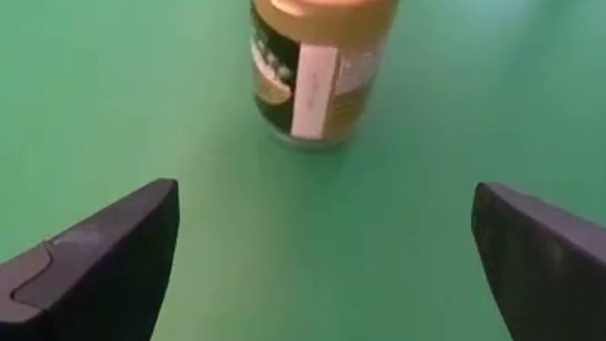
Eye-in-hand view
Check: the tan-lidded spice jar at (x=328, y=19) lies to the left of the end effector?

No

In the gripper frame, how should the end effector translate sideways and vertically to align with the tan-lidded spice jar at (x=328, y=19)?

1.3 centimetres to the right; 2.2 centimetres up

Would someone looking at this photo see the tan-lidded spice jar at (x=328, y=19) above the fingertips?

Yes

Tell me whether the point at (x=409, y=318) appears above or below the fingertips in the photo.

Below

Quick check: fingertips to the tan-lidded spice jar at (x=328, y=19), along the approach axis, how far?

9.3 centimetres

